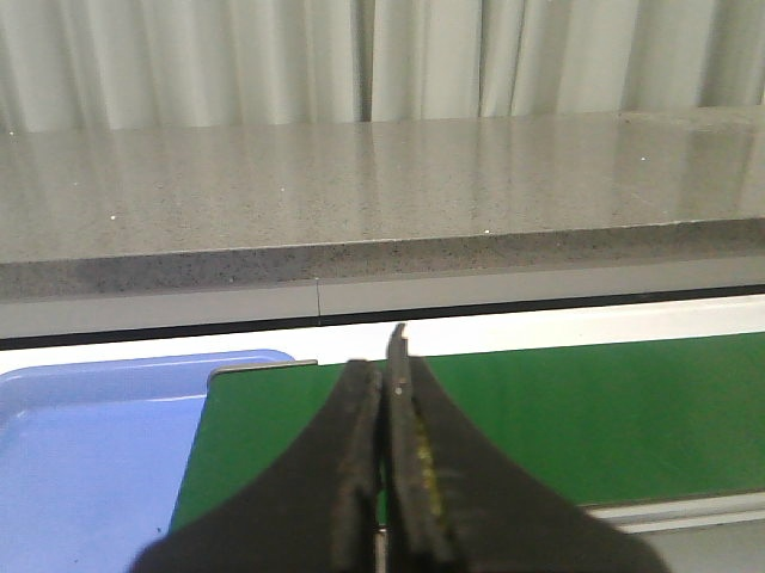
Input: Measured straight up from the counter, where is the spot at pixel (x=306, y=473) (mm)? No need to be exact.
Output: 167
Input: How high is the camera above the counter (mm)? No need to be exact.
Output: 222
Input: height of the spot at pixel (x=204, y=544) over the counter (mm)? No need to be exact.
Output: 171
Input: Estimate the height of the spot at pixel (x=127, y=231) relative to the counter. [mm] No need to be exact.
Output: 0
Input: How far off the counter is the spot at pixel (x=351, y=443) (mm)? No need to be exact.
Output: 164
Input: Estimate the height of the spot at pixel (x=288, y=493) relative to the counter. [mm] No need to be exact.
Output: 168
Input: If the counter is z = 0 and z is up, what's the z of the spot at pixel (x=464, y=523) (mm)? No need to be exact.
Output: 170
